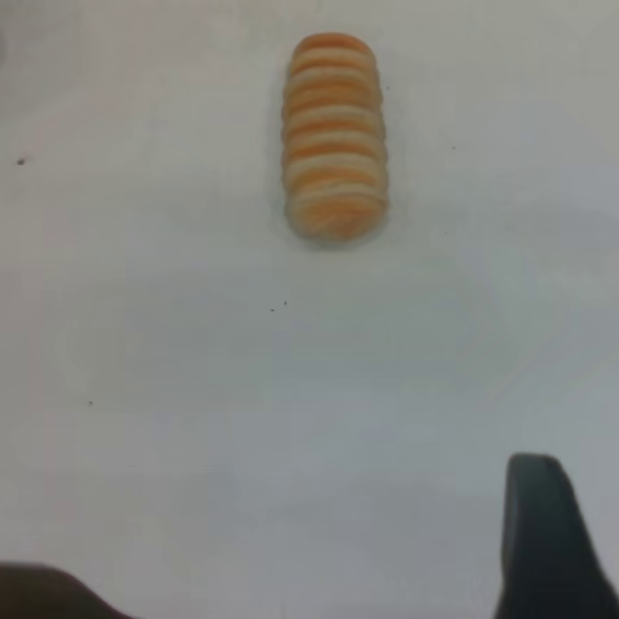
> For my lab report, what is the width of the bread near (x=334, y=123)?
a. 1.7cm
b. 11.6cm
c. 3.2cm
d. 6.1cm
d. 6.1cm
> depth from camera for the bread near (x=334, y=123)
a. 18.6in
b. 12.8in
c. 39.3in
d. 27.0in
a. 18.6in
